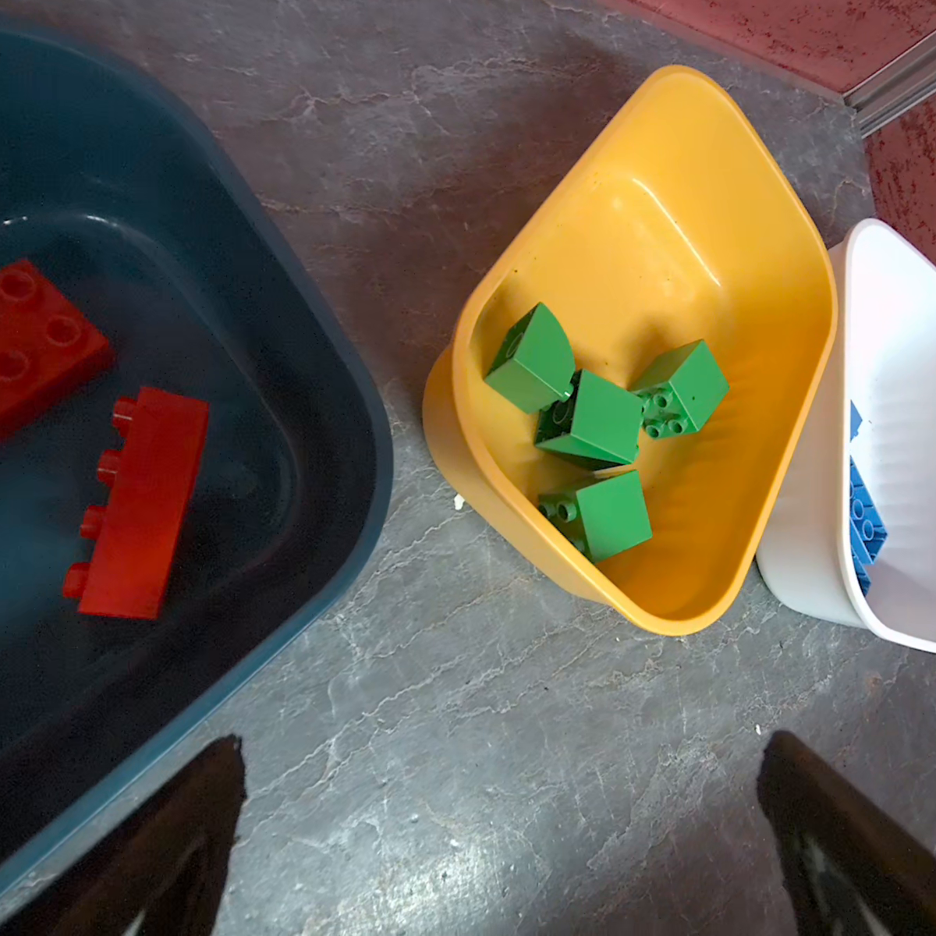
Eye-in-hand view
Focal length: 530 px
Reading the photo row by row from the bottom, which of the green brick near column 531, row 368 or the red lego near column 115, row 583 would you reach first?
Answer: The red lego.
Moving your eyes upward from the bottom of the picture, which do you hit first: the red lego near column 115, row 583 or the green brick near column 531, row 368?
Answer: The red lego.
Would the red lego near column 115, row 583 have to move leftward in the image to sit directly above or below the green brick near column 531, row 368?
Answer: No.
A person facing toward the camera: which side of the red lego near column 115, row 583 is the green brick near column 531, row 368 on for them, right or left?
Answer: Left.
